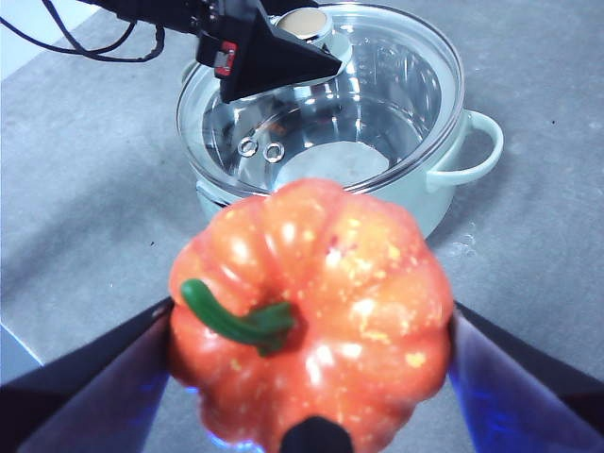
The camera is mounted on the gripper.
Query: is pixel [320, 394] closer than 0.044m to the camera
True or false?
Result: False
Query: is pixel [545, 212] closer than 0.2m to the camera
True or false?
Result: False
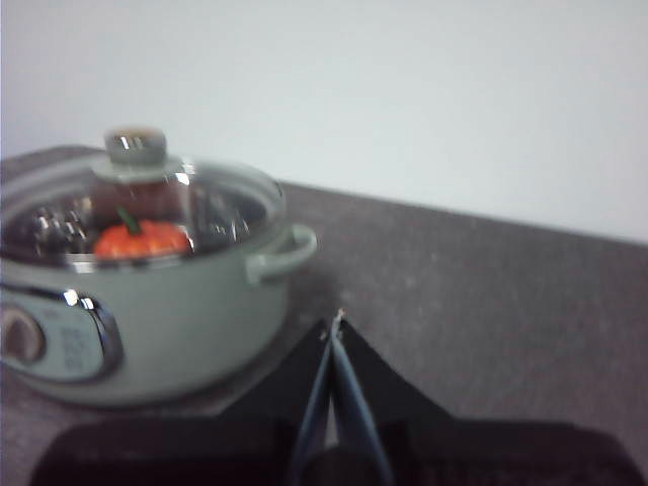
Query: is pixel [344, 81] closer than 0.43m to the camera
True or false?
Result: False
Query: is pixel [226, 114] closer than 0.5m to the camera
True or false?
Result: False
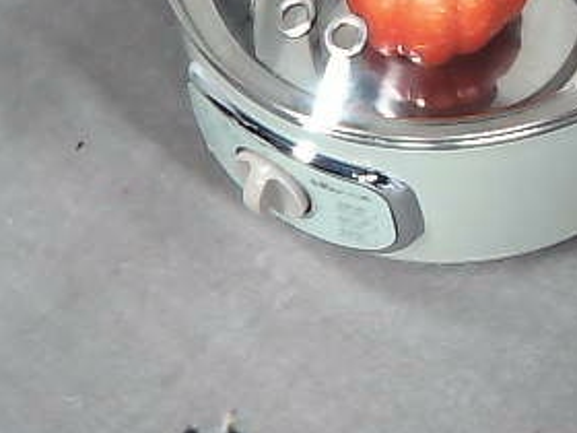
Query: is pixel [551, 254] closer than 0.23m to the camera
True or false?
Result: False
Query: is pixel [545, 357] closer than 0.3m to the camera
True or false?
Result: False
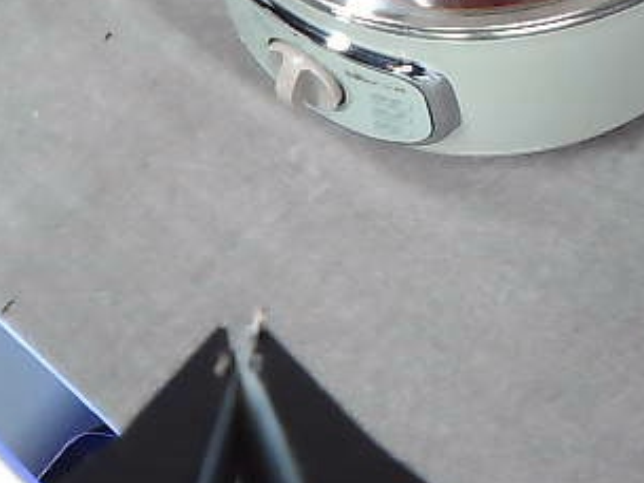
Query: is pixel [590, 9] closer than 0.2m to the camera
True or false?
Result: False
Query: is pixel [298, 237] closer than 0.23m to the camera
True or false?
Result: False
